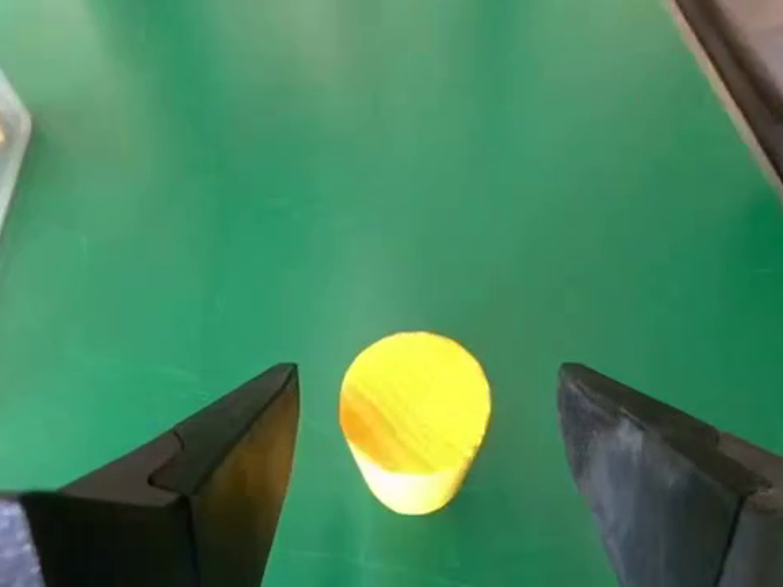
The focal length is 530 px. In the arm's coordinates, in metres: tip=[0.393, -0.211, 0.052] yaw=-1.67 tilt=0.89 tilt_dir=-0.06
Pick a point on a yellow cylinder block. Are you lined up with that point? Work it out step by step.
Yellow cylinder block: at (415, 419)
Where the gripper would land if lowered straight down: (433, 390)
Gap right in the picture ≈ -0.004 m
Gap up in the picture ≈ -0.009 m
Picture right, in the arm's axes = (cos(yaw), sin(yaw)) = (cos(-1.67), sin(-1.67)) = (-0.099, -0.995)
Picture up, in the arm's axes = (-sin(yaw), cos(yaw)) = (0.995, -0.099)
Move = gap right × picture right + gap up × picture up = -0.004 × (-0.099, -0.995) + (-0.009) × (0.995, -0.099) = (-0.009, 0.005) m
New position = tip + move = (0.393, -0.211) + (-0.009, 0.005) = (0.384, -0.206) m
Length of the move = √((-0.009)² + 0.005²) = 0.010 m
Lined up (within 0.02 m)? 0.010 < 0.02, so yes
